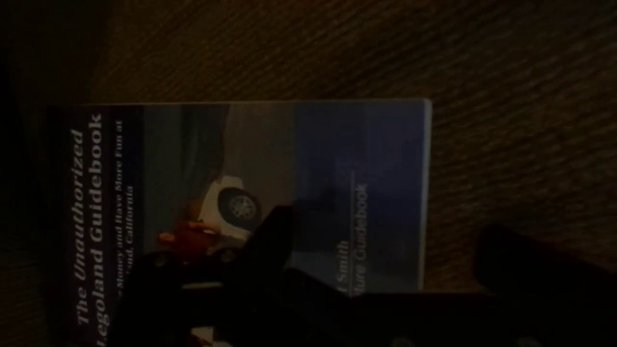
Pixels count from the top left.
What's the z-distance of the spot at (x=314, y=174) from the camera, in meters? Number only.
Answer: 0.149
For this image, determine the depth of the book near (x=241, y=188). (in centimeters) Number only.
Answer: 16.6
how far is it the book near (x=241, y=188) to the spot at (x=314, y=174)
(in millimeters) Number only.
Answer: 38
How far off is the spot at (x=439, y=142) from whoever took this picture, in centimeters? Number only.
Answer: 12.9
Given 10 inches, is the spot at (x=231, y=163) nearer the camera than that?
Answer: yes
